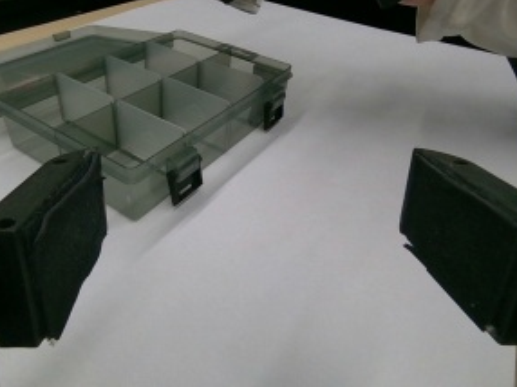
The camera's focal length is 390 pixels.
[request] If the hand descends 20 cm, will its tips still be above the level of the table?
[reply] no
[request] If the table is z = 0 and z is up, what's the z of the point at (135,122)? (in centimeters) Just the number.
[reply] 3.1
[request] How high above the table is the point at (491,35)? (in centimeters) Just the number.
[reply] 8.6
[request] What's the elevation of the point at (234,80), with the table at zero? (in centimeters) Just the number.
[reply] 3.6
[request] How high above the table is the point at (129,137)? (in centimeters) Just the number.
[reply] 1.6
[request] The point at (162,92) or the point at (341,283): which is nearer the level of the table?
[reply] point at (341,283)
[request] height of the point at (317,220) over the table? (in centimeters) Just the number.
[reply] 0.0
